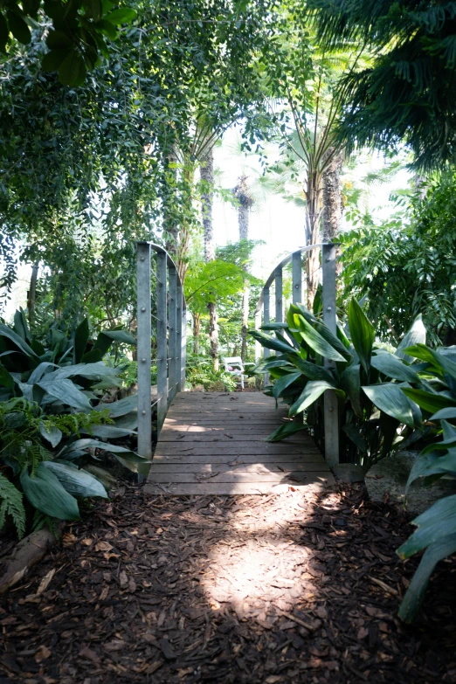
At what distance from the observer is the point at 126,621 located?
1620 mm

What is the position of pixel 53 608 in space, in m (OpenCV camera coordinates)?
(-0.65, 1.00, 1.67)

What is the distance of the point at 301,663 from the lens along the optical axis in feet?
4.59

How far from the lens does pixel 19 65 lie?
9.86 ft

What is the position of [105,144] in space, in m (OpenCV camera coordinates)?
(-0.90, -1.44, 3.27)

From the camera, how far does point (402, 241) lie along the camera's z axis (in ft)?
16.9

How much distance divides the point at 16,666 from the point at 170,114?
342 centimetres

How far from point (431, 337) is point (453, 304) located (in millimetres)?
415

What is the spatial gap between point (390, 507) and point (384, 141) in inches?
114

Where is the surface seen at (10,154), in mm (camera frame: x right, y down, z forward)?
(-1574, -1362, 3238)

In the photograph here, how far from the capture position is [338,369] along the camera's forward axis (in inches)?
107

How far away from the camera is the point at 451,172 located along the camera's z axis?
14.2ft

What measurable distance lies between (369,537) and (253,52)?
4474 millimetres

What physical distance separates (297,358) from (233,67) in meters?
3.21

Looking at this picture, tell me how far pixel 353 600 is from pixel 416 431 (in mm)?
1020

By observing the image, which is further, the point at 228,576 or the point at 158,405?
the point at 158,405

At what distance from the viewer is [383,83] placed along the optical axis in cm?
330

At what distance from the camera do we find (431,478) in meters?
1.69

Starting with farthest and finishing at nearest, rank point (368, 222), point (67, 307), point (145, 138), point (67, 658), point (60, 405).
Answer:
1. point (368, 222)
2. point (67, 307)
3. point (145, 138)
4. point (60, 405)
5. point (67, 658)

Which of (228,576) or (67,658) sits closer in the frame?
(67,658)

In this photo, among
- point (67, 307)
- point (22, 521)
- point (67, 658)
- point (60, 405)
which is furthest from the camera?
point (67, 307)

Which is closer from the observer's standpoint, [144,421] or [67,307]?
[144,421]

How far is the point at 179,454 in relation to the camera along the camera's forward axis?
3023 millimetres
